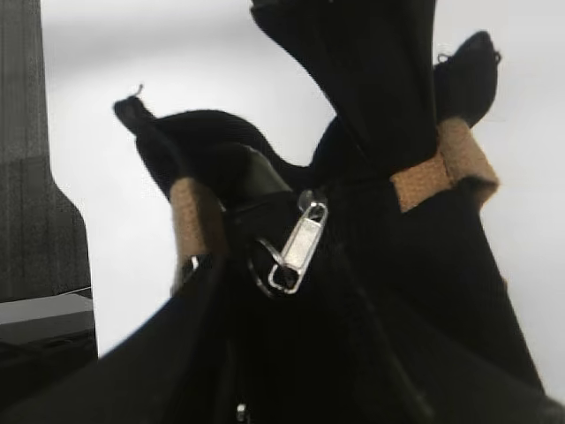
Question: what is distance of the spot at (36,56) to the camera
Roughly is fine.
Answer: Approximately 139 cm.

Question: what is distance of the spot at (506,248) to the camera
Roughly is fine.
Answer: Approximately 32 cm.

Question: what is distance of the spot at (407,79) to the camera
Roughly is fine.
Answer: Approximately 13 cm.

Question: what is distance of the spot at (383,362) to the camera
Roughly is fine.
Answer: Approximately 7 cm.

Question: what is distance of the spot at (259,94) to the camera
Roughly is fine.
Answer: Approximately 37 cm.

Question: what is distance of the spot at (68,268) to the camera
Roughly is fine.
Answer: Approximately 116 cm.

